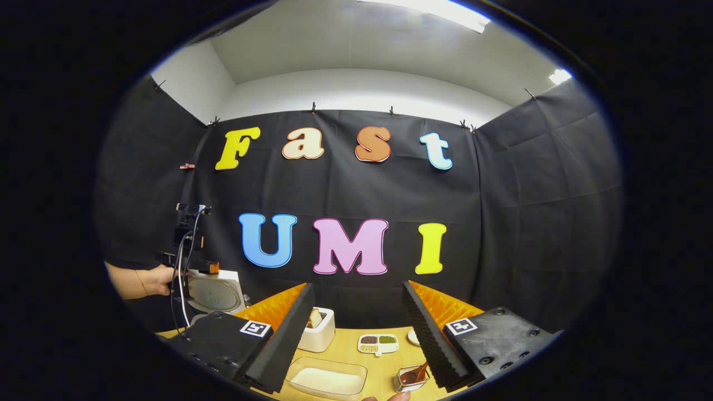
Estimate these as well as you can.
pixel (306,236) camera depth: 83 centimeters
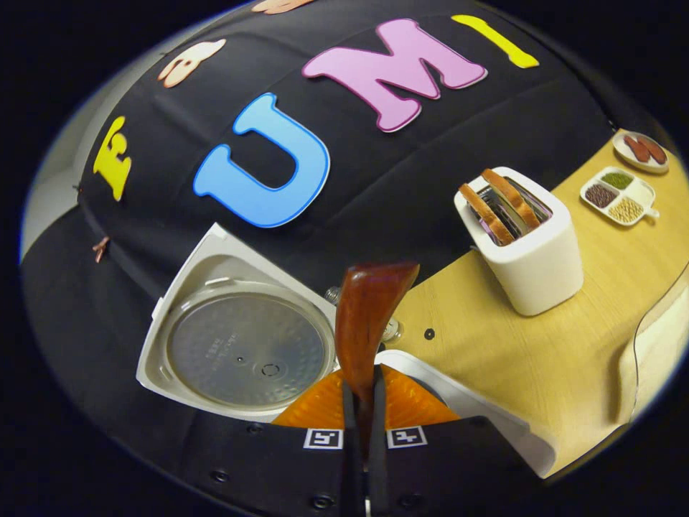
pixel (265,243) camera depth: 59 centimeters
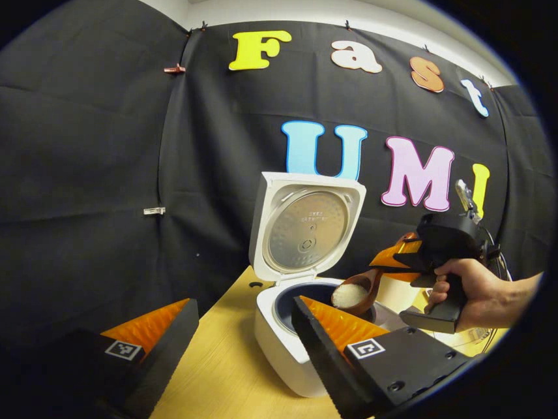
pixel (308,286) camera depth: 45 centimeters
